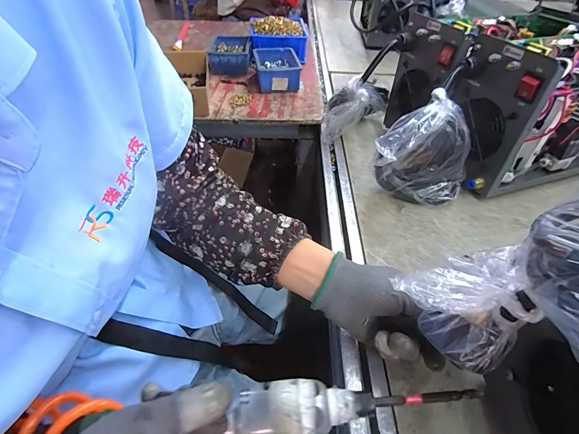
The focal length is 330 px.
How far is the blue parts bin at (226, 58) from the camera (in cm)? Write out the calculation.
Edge pixels: (207, 56), (250, 56)
Actual size ≈ 10.8 cm
Size in the image = 250 - 207 = 43 px
Distance from the camera = focal length · actual size / size in the image = 330 · 10.8 / 43 = 82.9 cm
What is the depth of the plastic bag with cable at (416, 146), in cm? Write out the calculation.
Edge pixels: (436, 88), (436, 205)
Actual size ≈ 16.3 cm
Size in the image = 205 - 88 = 117 px
Distance from the camera = focal length · actual size / size in the image = 330 · 16.3 / 117 = 46.0 cm
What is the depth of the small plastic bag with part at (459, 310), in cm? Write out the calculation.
Edge pixels: (396, 290), (521, 245)
Actual size ≈ 8.8 cm
Size in the image = √((521 - 396)² + (290 - 245)²) = 133 px
Distance from the camera = focal length · actual size / size in the image = 330 · 8.8 / 133 = 21.8 cm
